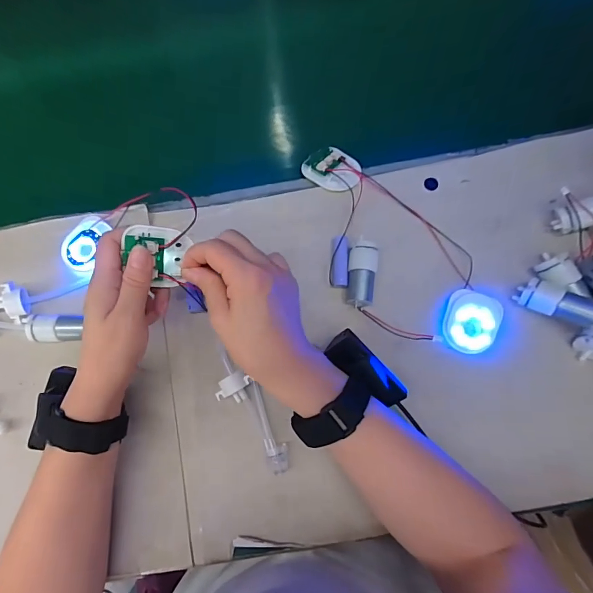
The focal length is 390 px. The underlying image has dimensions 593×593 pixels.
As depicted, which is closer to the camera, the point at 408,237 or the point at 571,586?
the point at 408,237

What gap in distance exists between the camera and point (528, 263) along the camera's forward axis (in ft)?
1.32

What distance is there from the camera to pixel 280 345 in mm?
265

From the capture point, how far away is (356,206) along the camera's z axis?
0.39m

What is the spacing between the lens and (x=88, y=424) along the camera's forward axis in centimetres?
26.3

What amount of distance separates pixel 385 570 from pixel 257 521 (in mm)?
126

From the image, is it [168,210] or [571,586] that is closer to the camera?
[168,210]

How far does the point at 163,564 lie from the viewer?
31.3 cm

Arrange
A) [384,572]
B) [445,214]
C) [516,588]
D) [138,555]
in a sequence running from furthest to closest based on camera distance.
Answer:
[445,214] → [384,572] → [138,555] → [516,588]

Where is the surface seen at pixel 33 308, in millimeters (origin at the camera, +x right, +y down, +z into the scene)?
(-268, 13, 359)

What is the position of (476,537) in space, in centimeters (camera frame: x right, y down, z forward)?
(12.0, 16.6, 27.2)

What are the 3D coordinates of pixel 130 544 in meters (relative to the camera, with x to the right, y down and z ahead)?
(-0.150, 0.221, 0.314)

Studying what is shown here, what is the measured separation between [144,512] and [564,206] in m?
0.48

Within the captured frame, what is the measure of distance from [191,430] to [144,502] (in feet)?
0.25

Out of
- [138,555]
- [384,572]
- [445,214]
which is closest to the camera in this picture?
[138,555]

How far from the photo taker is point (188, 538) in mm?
319

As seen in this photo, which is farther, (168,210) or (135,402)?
(168,210)

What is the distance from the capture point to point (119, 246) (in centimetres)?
27.8

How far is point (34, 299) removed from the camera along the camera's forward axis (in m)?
0.36

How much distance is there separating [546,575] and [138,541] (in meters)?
0.31

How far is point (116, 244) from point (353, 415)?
21.3cm

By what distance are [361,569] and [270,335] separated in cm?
24.2

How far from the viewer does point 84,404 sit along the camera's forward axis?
26.0cm
